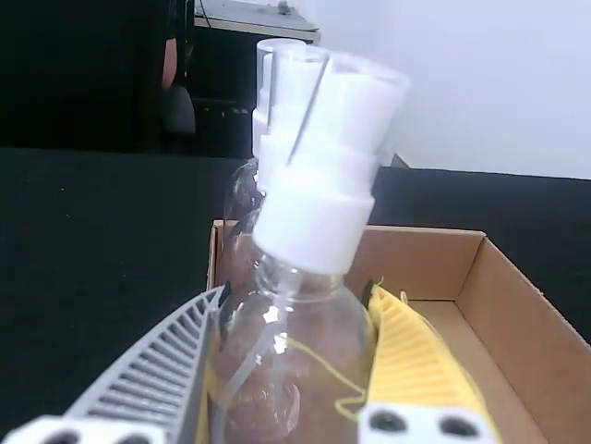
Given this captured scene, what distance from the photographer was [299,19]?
5.806 ft

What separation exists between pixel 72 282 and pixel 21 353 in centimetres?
5.0

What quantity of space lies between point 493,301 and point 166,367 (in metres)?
0.20

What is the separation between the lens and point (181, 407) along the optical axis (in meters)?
0.08

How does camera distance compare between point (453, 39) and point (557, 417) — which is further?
point (453, 39)

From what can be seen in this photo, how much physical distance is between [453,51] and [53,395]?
112.1 cm

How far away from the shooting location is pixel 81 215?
29.1 centimetres

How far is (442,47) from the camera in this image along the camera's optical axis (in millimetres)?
1091

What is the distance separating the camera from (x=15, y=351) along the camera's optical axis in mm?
196

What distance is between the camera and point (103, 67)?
0.52 meters

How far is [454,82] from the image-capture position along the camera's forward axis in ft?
3.44

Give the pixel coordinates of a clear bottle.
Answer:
(285,360)

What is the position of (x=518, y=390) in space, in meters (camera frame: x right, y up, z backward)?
(0.119, -0.088, -0.213)

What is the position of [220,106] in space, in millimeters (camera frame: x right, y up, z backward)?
(-266, 452, -1747)

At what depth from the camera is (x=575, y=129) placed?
743 mm

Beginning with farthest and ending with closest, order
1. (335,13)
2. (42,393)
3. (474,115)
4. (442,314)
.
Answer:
1. (335,13)
2. (474,115)
3. (442,314)
4. (42,393)

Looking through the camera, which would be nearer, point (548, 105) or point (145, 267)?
point (145, 267)

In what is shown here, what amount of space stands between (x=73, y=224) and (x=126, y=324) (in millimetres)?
99
